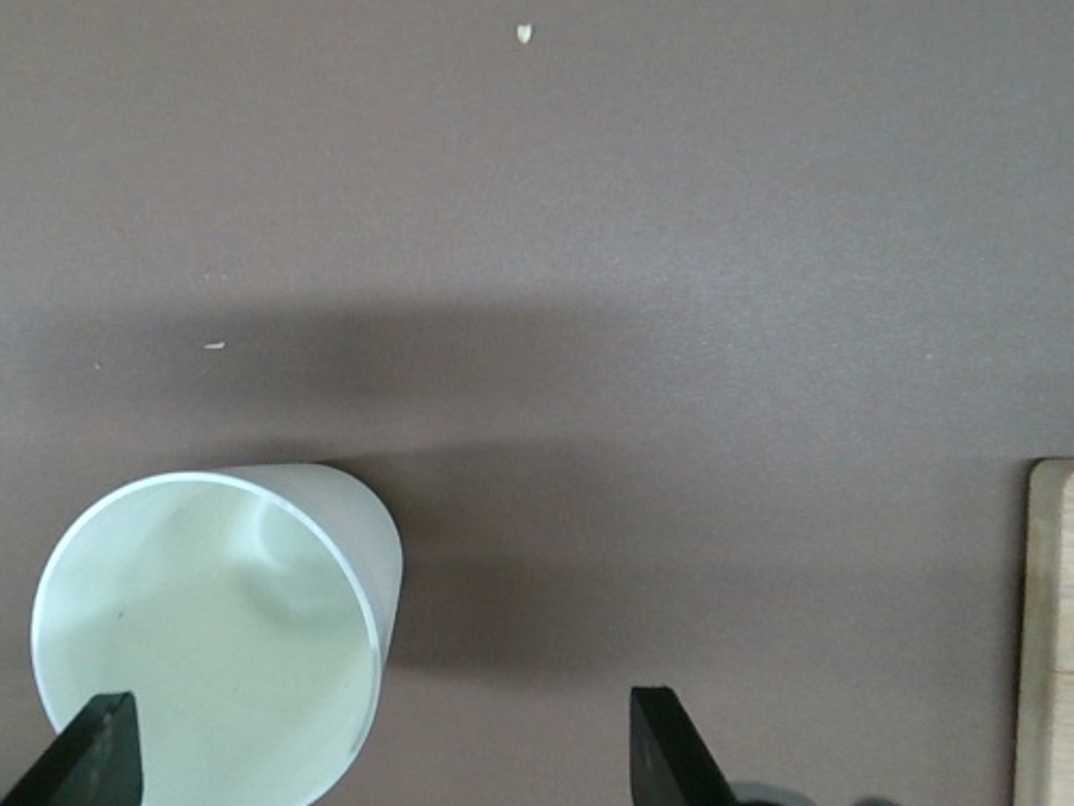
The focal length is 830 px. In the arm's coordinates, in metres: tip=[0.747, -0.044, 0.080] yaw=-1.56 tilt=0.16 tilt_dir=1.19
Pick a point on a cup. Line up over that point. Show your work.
Cup: pixel (230, 594)
Where the gripper would land: (443, 585)
Offset right in the picture ≈ -0.062 m
Offset up in the picture ≈ -0.002 m
Picture right, in the arm's axes = (cos(yaw), sin(yaw)) = (cos(-1.56), sin(-1.56)) = (0.011, -1.000)
Picture up, in the arm's axes = (-sin(yaw), cos(yaw)) = (1.000, 0.011)
Move = offset right × picture right + offset up × picture up = -0.062 × (0.011, -1.000) + (-0.002) × (1.000, 0.011) = (-0.003, 0.062) m
Goal = tip + move = (0.747, -0.044) + (-0.003, 0.062) = (0.744, 0.018) m
Distance to move = √((-0.003)² + 0.062²) = 0.062 m
Lined up before moving (within 0.02 m)? 0.062 ≥ 0.02, so no
